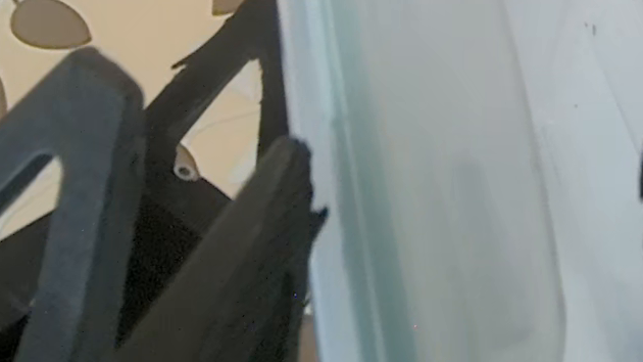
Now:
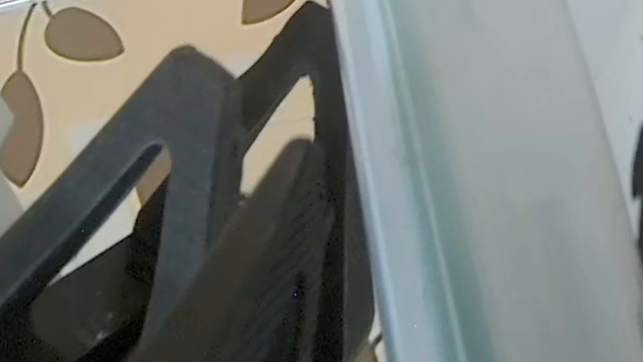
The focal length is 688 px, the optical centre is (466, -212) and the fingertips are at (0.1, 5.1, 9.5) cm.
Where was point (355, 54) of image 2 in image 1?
[294, 38]
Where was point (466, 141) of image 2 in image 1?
[386, 120]
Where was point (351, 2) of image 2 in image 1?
out of view
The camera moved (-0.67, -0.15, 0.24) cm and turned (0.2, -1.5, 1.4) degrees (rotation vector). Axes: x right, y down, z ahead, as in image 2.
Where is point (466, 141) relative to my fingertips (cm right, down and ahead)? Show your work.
In image 1: (386, 120)
Lens distortion: small
Corrected for the turn = (386, 120) rotated by (-0.2, 1.5, -1.4) degrees = (412, 124)
Disparity in x = 412 − 466 = -54 px
Pixels from centre = 412 − 466 = -54 px
Depth = (focal length × move right − pixels from centre × move ahead) / disparity = (688 × (-0.67) − (-54) × 0.24) / (-54) = (-460.96 − (-12.96)) / (-54) = -448 / (-54) = 8.3 cm
Right of the camera ≈ 0.0 cm
Down from the camera ≈ 4.0 cm
From the fingertips = (right, down, depth) − fingertips = (0.0, 4.0, 8.3) − (0.1, 5.1, 9.5) = (-0.1, -1.1, -1.2) cm
Between the fingers? maybe
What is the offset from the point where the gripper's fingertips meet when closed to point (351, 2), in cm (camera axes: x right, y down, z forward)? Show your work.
In image 1: out of view, so can't triangulate
Estimated depth ≈ 10.0 cm
Right of the camera ≈ -1.7 cm
Down from the camera ≈ 2.9 cm
From the fingertips = (right, down, depth) − fingertips = (-1.7, 2.9, 10.0) − (0.1, 5.1, 9.5) = (-1.8, -2.2, 0.5) cm
Between the fingers? maybe
